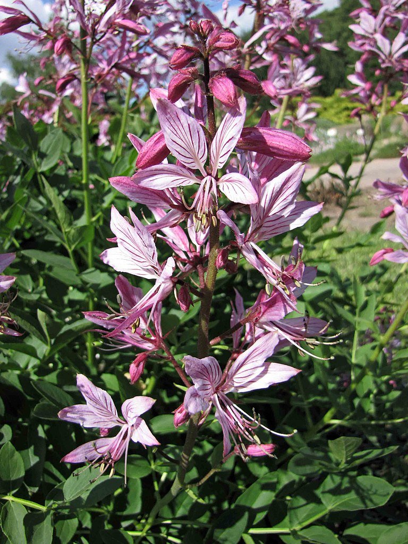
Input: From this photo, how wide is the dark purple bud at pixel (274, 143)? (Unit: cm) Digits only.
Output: 0.8
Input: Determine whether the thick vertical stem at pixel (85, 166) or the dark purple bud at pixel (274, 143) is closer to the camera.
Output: dark purple bud
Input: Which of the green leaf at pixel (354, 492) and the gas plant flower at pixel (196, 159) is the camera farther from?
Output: green leaf
